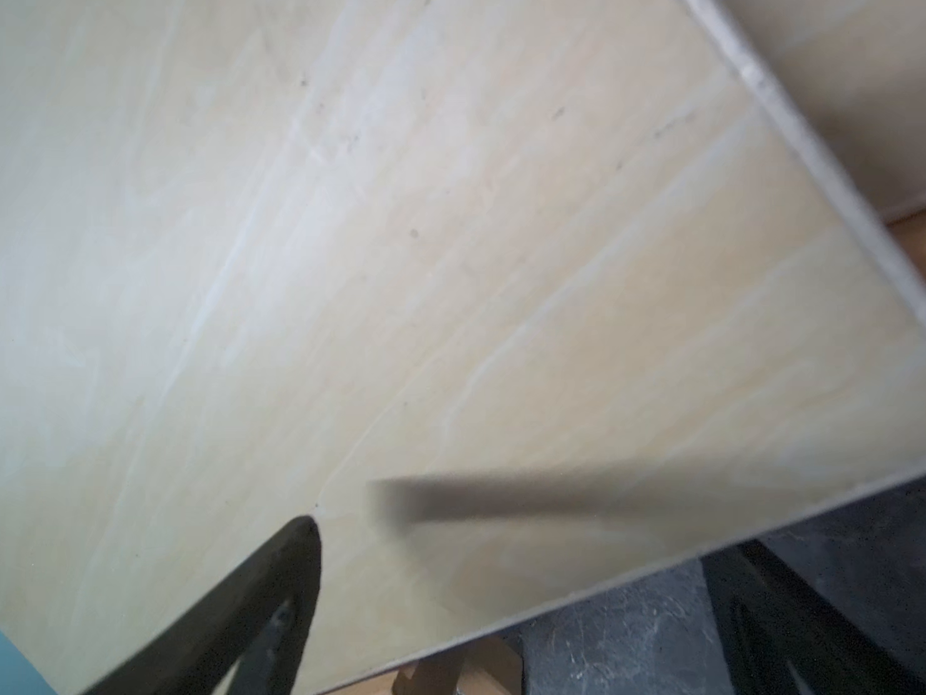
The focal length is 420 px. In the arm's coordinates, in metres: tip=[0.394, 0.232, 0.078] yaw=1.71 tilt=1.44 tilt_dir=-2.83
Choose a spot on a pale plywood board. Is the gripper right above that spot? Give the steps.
Pale plywood board: at (357, 215)
Where the gripper would land: (518, 551)
Error right in the image ≈ 0.024 m (measured in the arm's xy plane; from this camera angle, the point appears left of the landing spot)
Error up in the image ≈ 0.037 m
Image right, in the arm's axes = (cos(yaw), sin(yaw)) = (cos(1.71), sin(1.71)) = (-0.139, 0.990)
Image up, in the arm's axes = (-sin(yaw), cos(yaw)) = (-0.990, -0.139)
Move = error right * image right + error up * image up = 0.024 * (-0.139, 0.990) + 0.037 * (-0.990, -0.139) = (-0.040, 0.019) m
New position = tip + move = (0.394, 0.232) + (-0.040, 0.019) = (0.354, 0.251) m
Distance to move = sqrt((-0.040)^2 + 0.019^2) = 0.044 m
Lined up (within 0.02 m)? 0.044 >= 0.02, so no
